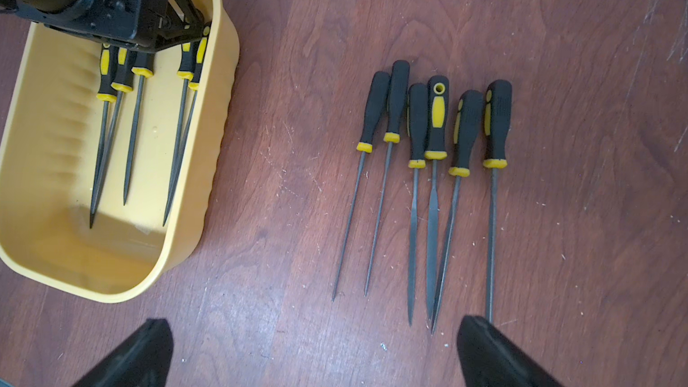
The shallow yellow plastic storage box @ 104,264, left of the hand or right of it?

left

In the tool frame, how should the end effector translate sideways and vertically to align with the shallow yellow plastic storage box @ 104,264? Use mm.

left by 180 millimeters / down by 95 millimeters

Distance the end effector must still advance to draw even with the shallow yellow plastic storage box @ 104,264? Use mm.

approx. 129 millimeters

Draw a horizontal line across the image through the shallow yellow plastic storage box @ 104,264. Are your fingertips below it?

yes

